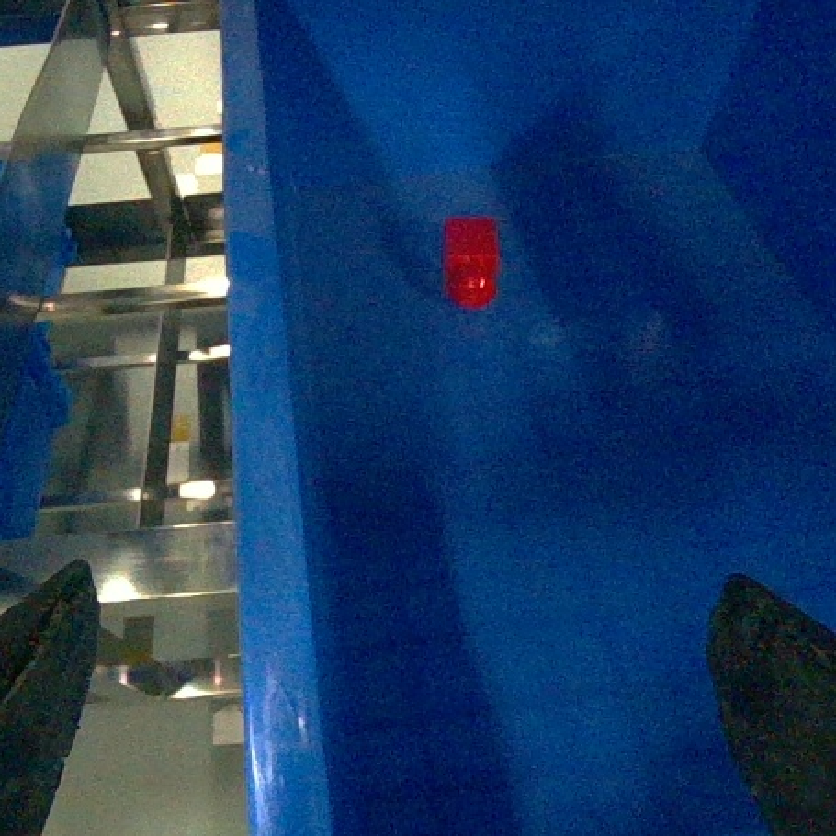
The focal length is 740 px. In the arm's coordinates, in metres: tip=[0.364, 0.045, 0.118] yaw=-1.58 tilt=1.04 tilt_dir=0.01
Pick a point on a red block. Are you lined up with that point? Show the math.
Red block: pixel (469, 261)
Where the gripper would land if it went straight down: (382, 754)
Gap right in the image ≈ 0.058 m
Gap up in the image ≈ 0.280 m
Image right, in the arm's axes = (cos(yaw), sin(yaw)) = (cos(-1.58), sin(-1.58)) = (-0.009, -1.000)
Image up, in the arm's axes = (-sin(yaw), cos(yaw)) = (1.000, -0.009)
Move = gap right × image right + gap up × image up = 0.058 × (-0.009, -1.000) + 0.280 × (1.000, -0.009) = (0.279, -0.061) m
New position = tip + move = (0.364, 0.045) + (0.279, -0.061) = (0.643, -0.016) m
Length of the move = √(0.279² + (-0.061)²) = 0.286 m
Lined up (within 0.02 m)? 0.286 ≥ 0.02, so no
